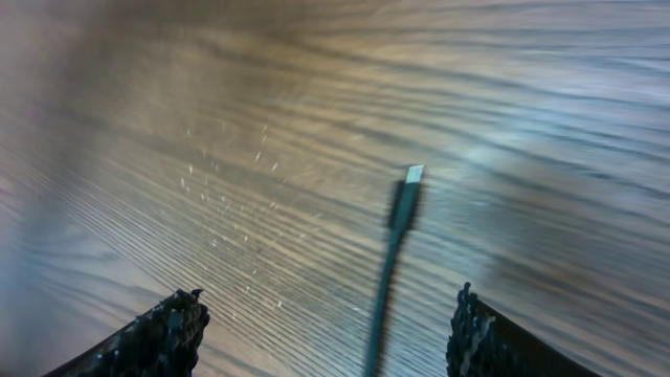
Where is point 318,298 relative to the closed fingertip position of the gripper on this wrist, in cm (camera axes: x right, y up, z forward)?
(-0.6, -1.9, 6.8)

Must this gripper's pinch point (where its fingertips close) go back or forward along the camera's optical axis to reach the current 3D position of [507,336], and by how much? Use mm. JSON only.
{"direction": "back", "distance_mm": 26}

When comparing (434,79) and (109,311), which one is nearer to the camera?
(434,79)

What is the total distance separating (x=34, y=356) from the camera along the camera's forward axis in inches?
12.62

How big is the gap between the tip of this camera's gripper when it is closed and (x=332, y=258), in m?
0.065

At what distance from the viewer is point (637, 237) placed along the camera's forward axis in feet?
0.348

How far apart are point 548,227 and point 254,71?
0.515ft

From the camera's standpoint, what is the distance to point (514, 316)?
0.122 metres

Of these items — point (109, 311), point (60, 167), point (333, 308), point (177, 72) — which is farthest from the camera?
point (60, 167)

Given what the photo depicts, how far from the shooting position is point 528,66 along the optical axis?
12.2 centimetres

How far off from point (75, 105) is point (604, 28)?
0.357 meters

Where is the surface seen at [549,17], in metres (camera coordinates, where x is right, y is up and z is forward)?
(0.077, 0.060, 0.119)

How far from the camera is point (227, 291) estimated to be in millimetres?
193

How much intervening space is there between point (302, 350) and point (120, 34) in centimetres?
26.0

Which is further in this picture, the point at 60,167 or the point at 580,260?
the point at 60,167

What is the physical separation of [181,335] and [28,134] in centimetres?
38.4

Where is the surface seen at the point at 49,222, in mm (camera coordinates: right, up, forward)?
(-260, -33, 310)

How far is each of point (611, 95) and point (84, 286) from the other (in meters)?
0.355

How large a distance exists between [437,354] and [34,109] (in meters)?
0.416

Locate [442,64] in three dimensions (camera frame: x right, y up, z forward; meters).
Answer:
(0.045, 0.050, 0.137)

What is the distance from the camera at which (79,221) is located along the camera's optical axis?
0.927ft

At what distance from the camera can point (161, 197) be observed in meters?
0.225

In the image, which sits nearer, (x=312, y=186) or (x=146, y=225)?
(x=312, y=186)

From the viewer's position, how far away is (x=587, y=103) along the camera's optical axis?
11.3 centimetres

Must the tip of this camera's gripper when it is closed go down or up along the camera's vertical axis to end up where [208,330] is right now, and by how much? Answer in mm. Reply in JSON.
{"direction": "down", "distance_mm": 50}

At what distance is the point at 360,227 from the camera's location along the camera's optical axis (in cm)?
15.3

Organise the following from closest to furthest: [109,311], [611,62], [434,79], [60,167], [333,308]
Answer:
[611,62]
[434,79]
[333,308]
[109,311]
[60,167]
